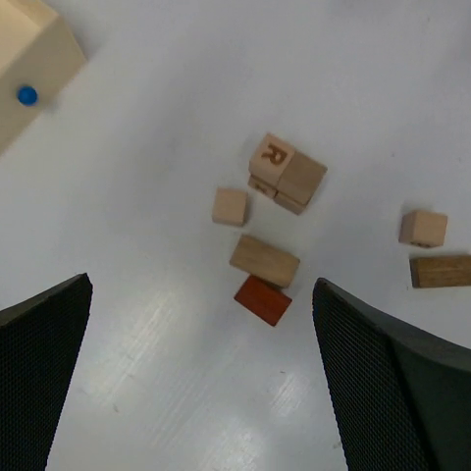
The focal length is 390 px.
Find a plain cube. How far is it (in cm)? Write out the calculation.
Position in the image: (232, 201)
Endpoints: (227, 223), (232, 189)
Size in pixels = sqrt((232 - 227)**2 + (223 - 189)**2) = 34 px
Actual size ~ 3.3 cm
Depth = focal length * actual size / size in pixels = 390 * 3.3 / 34 = 37.9 cm
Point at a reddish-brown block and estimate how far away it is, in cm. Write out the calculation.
Position in the image: (260, 298)
Endpoints: (254, 312), (271, 286)
Size in pixels = sqrt((271 - 254)**2 + (312 - 286)**2) = 31 px
Actual size ~ 2.9 cm
Depth = focal length * actual size / size in pixels = 390 * 2.9 / 31 = 36.5 cm
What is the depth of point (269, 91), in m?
0.41
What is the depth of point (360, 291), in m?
0.38
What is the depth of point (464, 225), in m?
0.39
